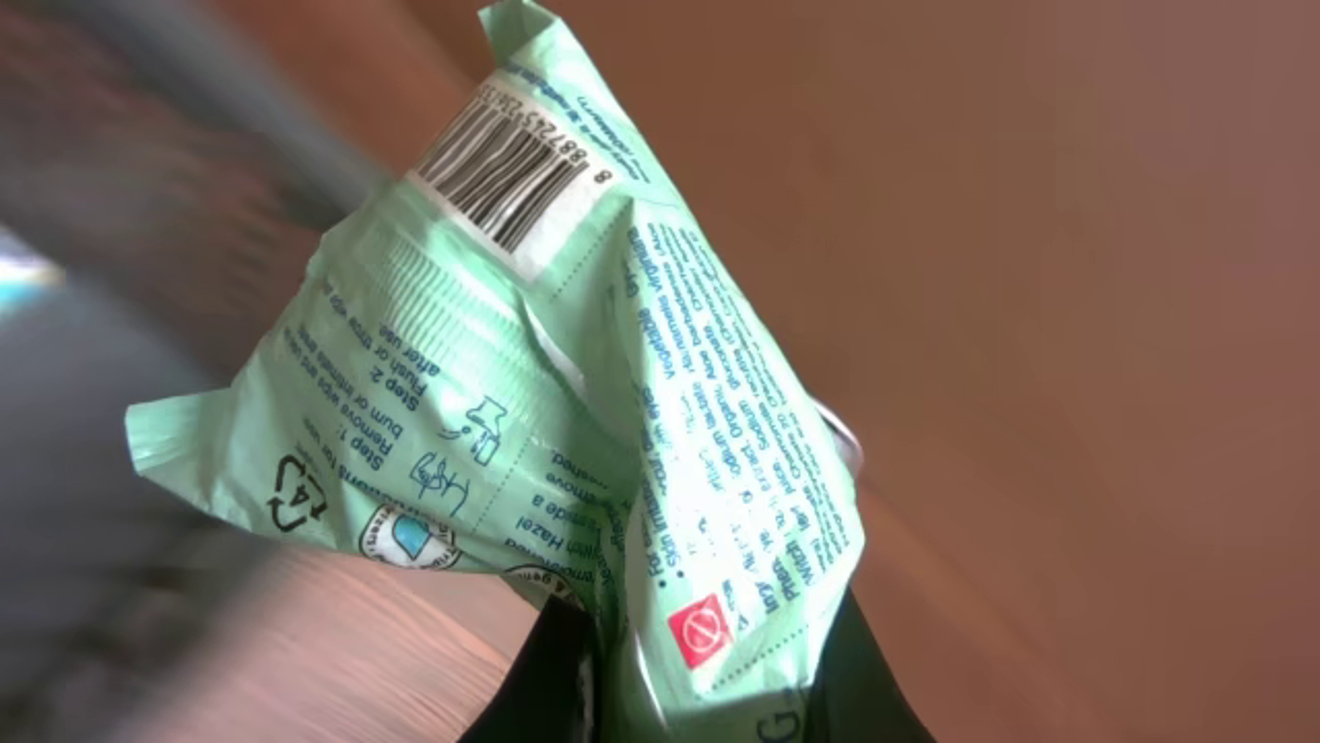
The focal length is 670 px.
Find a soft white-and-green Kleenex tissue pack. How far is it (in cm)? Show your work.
Position in the image: (516, 409)
Edge pixels: (333, 231), (816, 663)
Span in the image = sqrt((816 - 333)**2 + (663 - 231)**2) = 648 px
Physical span ~ 7.7 cm
Distance from the camera = focal length * physical span / span in the image = 670 * 7.7 / 648 = 8.0 cm
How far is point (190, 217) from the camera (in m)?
0.460
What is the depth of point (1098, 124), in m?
0.419
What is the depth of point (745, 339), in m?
0.079
